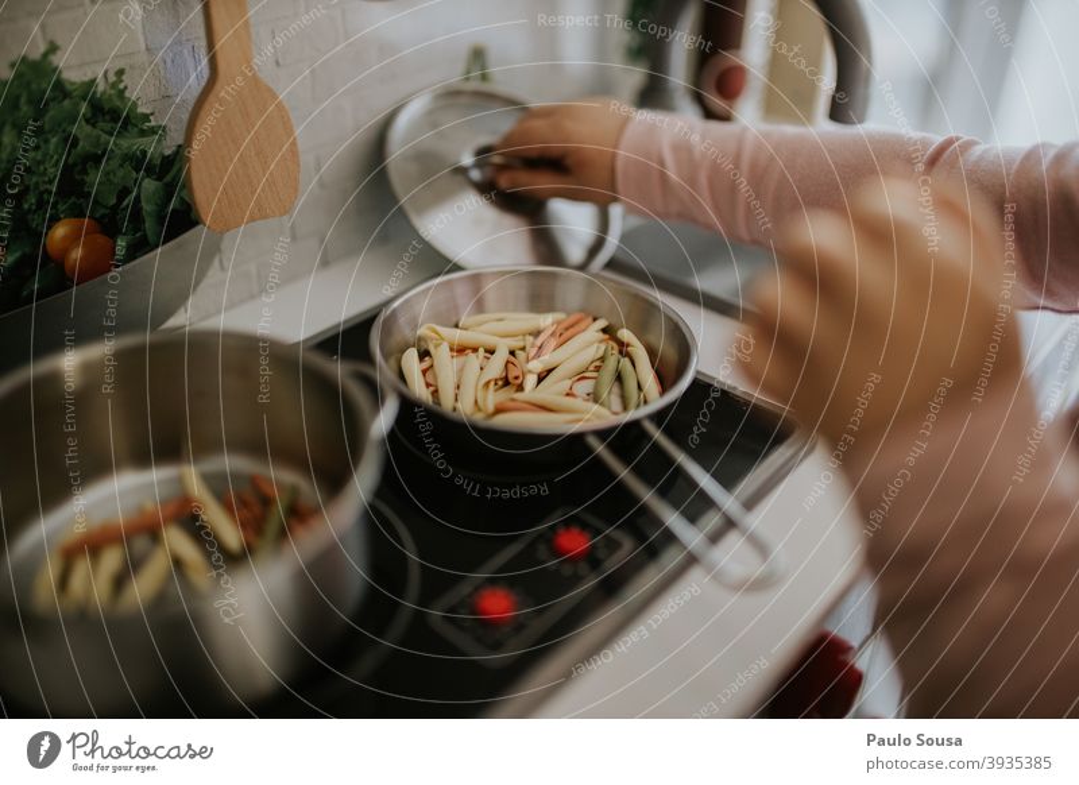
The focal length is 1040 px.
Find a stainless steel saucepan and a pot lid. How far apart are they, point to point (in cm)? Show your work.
Stainless steel saucepan: pixel (573, 437), depth ≈ 62.9 cm
Pot lid: pixel (468, 193), depth ≈ 71.2 cm
Offset in the image plane ≈ 17.8 cm
Depth offset = 71.2 − 62.9 = 8.3 cm
Distance = √(offset in the image plane² + depth offset²) = √(17.8² + 8.3²) = 19.6 cm
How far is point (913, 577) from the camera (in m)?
0.654
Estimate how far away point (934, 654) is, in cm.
64.7
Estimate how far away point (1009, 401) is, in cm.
63.8
